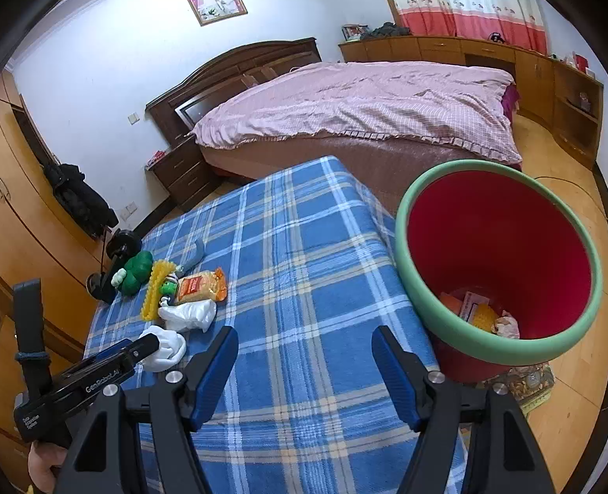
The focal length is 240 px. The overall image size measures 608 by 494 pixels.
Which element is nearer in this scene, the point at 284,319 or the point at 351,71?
the point at 284,319

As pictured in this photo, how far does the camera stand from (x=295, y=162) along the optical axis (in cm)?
99.5

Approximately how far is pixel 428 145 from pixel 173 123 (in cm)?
206.2

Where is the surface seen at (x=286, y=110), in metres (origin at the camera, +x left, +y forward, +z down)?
(0.082, 1.035, -0.668)

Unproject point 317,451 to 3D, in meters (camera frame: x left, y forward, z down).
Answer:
(-0.010, 0.126, 0.146)

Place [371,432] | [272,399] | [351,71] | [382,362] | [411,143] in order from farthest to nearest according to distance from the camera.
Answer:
[351,71]
[411,143]
[272,399]
[371,432]
[382,362]

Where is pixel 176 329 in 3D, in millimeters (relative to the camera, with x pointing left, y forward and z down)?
(144, 233, 90)

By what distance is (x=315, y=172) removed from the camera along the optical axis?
382mm

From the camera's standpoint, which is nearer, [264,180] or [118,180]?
[264,180]

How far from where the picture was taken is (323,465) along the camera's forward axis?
11.7 centimetres

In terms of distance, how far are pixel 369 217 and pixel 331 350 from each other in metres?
0.164

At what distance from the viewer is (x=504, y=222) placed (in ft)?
0.826

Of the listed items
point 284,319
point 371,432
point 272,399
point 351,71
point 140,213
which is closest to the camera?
point 371,432

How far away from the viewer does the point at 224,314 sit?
0.245m

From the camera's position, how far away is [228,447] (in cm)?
14.2

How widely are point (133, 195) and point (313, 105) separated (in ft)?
5.734

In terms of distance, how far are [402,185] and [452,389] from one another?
2.271 ft

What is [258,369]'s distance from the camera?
0.190 m

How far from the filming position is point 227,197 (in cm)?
43.6

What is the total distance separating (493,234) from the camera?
275 millimetres

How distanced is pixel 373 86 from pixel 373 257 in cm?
117.7

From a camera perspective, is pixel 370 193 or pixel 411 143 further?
pixel 411 143

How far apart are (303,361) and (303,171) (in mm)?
316
